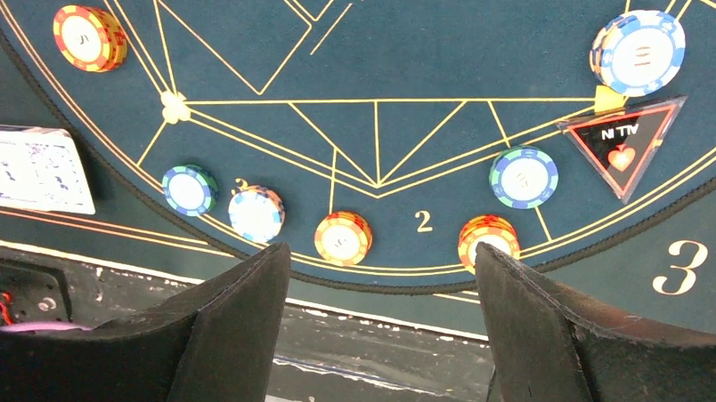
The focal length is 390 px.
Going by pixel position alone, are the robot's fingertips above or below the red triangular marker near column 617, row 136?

Below

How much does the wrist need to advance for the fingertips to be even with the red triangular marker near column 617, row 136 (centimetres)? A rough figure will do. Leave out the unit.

11

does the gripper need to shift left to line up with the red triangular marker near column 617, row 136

No

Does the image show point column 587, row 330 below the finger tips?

Yes

